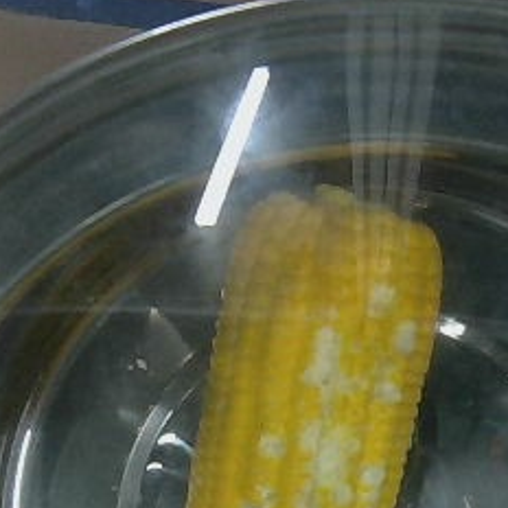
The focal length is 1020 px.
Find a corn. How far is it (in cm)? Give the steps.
Pixel: (331, 305)
Endpoints: (202, 422), (404, 462)
Size in pixels = √((404 - 202)² + (462 - 422)²) = 206 px
Actual size ≈ 4.9 cm
Depth = focal length × actual size / size in pixels = 1020 × 4.9 / 206 = 24.3 cm
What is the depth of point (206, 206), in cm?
21.7
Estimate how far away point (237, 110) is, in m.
0.202
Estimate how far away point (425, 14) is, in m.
0.195
